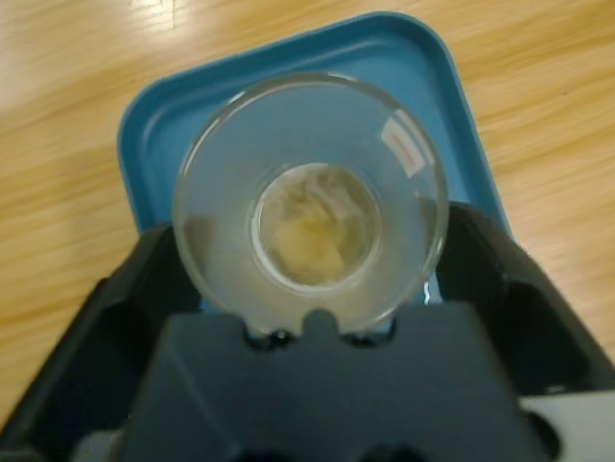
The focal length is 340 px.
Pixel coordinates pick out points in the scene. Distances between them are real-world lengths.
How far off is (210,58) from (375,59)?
90mm

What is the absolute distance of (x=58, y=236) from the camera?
19.1 cm

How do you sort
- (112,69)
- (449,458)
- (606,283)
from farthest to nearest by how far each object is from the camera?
1. (112,69)
2. (606,283)
3. (449,458)

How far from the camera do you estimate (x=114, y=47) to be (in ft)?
0.645

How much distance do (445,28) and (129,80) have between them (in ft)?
0.576

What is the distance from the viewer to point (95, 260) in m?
0.188

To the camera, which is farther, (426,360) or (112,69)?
(112,69)

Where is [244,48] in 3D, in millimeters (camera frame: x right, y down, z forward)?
(-35, -101, 190)

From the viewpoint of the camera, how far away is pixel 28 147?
19.6 cm

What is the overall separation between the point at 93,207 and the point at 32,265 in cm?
4.8

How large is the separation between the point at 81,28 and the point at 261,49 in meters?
0.112

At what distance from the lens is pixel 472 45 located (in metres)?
0.178

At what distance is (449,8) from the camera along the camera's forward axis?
0.594 ft

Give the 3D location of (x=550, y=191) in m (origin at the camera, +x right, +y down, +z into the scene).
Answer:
(0.125, -0.020, 0.169)

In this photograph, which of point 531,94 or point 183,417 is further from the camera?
point 531,94

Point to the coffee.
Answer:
(317, 224)

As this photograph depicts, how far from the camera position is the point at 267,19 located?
0.190m

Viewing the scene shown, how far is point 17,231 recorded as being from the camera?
0.193 meters
